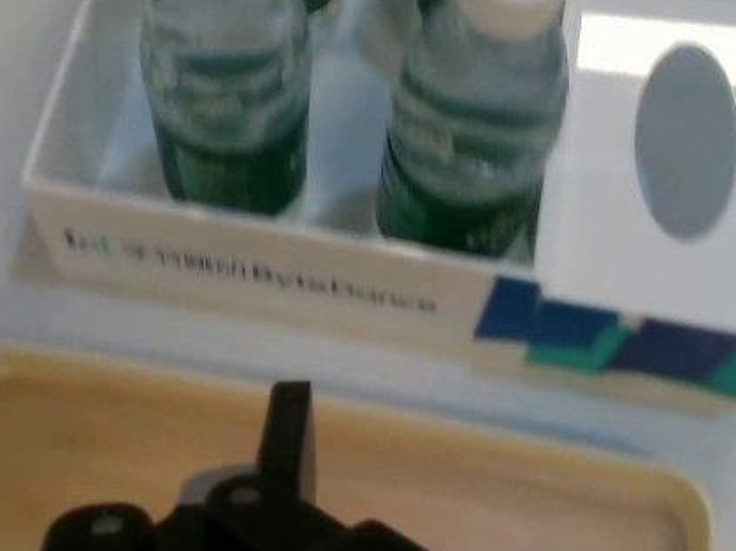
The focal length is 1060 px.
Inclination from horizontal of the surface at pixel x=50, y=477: 1 degree
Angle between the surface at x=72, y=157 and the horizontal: 89 degrees
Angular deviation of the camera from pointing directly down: 23 degrees
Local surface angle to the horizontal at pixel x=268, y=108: 81 degrees
